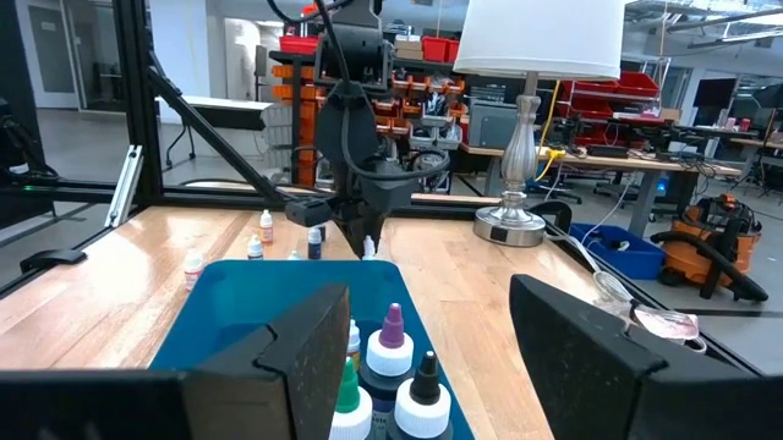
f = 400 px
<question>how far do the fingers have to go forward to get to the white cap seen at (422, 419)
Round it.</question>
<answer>About 0.05 m.</answer>
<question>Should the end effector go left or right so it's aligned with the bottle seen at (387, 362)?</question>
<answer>Confirmed: left.</answer>
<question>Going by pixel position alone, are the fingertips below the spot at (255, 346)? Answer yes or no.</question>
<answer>No.</answer>
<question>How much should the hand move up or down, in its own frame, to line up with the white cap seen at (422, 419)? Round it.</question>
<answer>Move the gripper 0.10 m down.</answer>
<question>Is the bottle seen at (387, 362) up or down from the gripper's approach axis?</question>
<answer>The gripper should go down.</answer>
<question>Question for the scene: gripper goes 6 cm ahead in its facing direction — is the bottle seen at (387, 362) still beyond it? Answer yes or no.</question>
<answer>yes</answer>
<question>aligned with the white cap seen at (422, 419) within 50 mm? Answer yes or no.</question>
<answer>no</answer>
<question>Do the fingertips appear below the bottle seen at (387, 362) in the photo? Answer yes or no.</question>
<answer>No.</answer>
